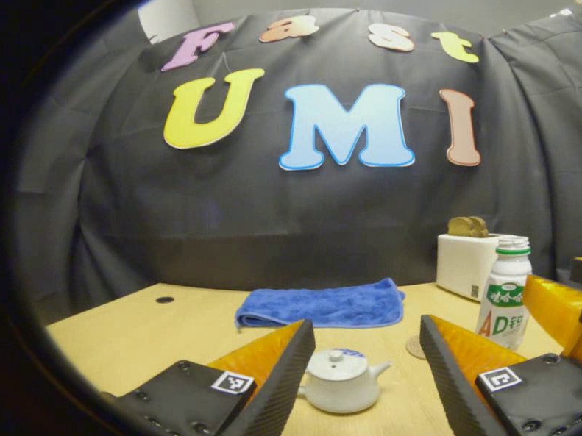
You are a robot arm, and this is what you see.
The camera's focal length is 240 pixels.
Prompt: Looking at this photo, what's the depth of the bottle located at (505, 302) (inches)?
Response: It's about 5.9 inches away.

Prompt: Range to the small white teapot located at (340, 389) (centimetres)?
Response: Its depth is about 17.5 centimetres.

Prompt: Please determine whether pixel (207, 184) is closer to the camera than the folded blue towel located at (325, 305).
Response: Nope

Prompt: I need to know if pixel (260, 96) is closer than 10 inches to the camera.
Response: Nope

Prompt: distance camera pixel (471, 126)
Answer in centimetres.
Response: Its depth is about 59.5 centimetres.

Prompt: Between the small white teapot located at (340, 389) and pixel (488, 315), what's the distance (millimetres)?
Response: It's about 184 millimetres.

